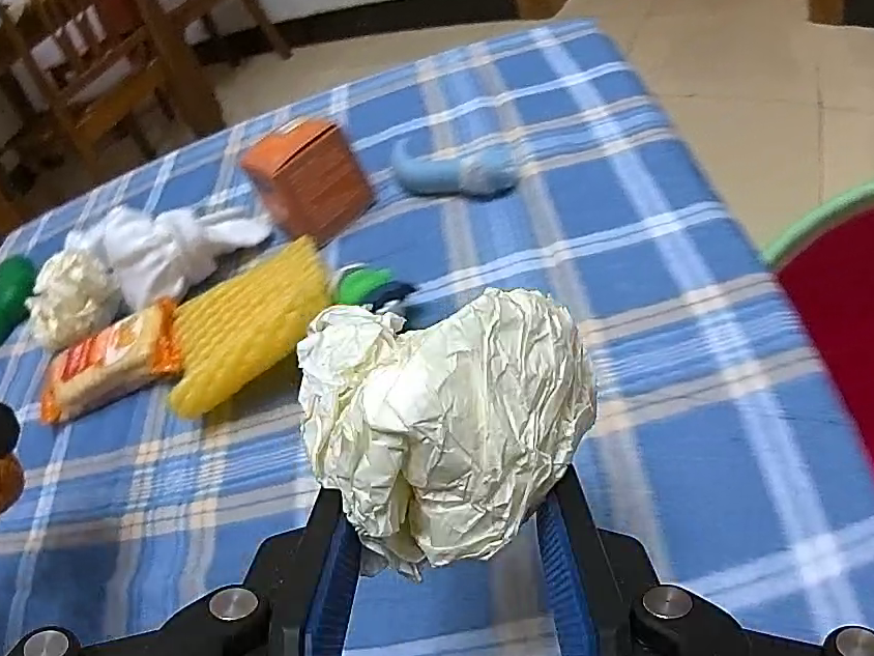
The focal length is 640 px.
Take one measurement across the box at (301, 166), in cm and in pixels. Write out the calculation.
True size ≈ 6.1 cm
Edge pixels: (279, 128), (340, 230)
Size in pixels = √((340 - 279)² + (230 - 128)²) = 119 px
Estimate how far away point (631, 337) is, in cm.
22.0
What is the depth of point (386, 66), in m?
1.913
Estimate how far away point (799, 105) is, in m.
1.196
